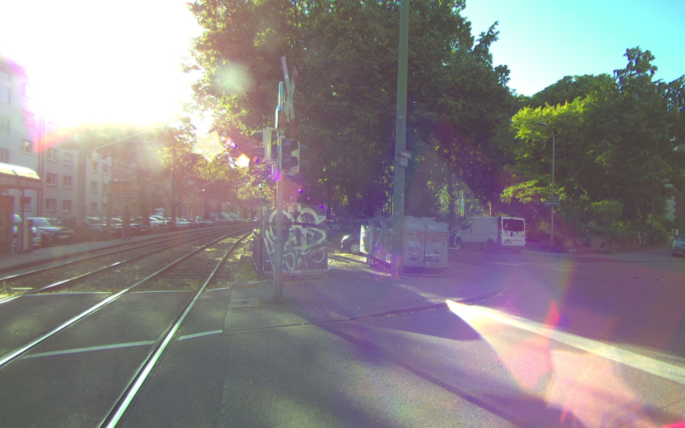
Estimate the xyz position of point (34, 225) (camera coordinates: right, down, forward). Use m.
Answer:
(-13.03, 0.48, 16.31)

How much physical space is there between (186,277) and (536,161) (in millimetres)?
45729

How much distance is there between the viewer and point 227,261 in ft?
44.2

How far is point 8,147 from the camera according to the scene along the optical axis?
36.9 metres

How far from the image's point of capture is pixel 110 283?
311 inches

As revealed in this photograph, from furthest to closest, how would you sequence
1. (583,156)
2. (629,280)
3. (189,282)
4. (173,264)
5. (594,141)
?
(594,141) → (583,156) → (173,264) → (629,280) → (189,282)

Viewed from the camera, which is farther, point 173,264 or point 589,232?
point 589,232

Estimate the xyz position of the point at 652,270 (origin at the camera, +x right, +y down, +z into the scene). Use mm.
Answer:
(9660, 1674, 11912)

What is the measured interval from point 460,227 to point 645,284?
47.6 ft

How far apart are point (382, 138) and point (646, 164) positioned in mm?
20591

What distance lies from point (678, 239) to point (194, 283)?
24544 mm

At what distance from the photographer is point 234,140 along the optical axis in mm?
26136

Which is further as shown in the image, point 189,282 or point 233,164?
point 233,164

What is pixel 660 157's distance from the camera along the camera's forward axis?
29.1 meters

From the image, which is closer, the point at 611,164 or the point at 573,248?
the point at 573,248

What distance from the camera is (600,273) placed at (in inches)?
435

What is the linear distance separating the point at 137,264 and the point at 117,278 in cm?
273

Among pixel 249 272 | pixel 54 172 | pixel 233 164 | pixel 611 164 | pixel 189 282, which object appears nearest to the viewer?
pixel 189 282

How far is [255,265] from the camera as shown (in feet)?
34.7

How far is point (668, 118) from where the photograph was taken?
25863 millimetres

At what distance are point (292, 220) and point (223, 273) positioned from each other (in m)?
2.84

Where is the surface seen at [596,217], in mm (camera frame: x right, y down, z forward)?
(16570, 200, 25054)

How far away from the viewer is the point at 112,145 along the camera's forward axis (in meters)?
34.2
